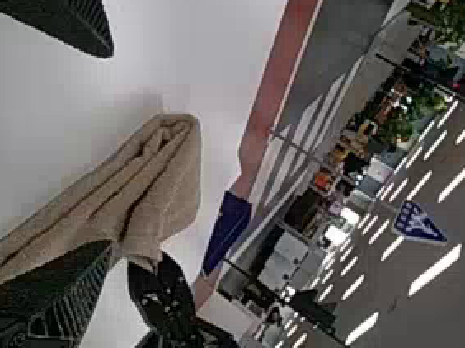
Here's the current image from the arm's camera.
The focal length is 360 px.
How broad is the blue sign near <414, 226>? Answer: about 1.5 feet
At what distance from the camera does the blue sign near <414, 226> appear? Answer: about 10.8 feet
